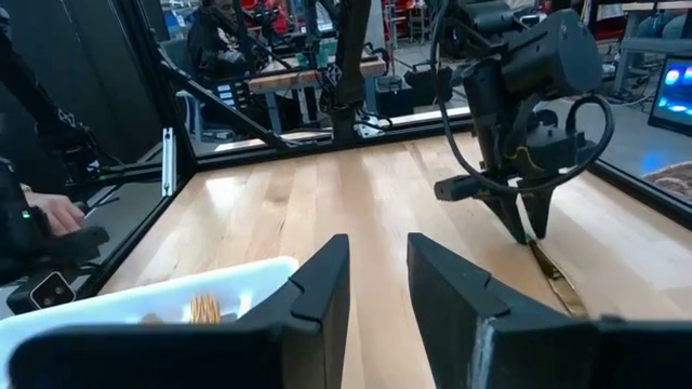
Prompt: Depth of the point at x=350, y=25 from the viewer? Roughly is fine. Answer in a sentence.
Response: The depth of the point at x=350, y=25 is 0.6 m.

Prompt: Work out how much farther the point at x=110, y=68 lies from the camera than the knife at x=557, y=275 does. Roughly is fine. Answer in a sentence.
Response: With the knife at x=557, y=275 set to zero depth, the point at x=110, y=68 sits at 2.9 m.

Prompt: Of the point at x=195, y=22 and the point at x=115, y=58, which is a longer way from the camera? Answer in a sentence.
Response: Comparing the point at x=115, y=58 and the point at x=195, y=22, the more distant object is the point at x=115, y=58.

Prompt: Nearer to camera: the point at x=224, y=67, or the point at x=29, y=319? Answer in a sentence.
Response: Measured from the camera, the closer of the point at x=224, y=67 and the point at x=29, y=319 is the point at x=29, y=319.

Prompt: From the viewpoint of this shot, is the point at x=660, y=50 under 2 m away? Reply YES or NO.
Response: NO

